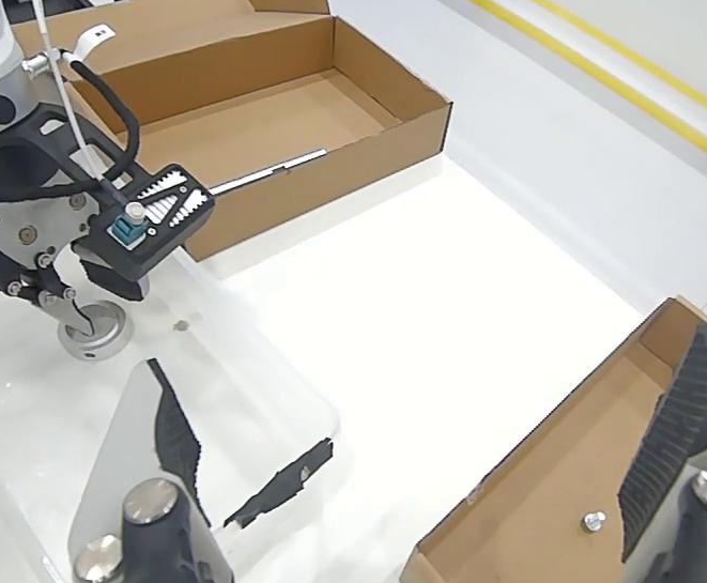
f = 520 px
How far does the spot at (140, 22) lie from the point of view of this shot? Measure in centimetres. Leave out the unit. 70.3
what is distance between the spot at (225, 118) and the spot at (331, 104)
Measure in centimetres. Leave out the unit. 12.1
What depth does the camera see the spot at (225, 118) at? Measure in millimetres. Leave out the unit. 613
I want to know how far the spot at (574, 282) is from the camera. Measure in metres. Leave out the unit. 0.492
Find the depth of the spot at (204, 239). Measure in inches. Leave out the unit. 18.6
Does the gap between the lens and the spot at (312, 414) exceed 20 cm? Yes.
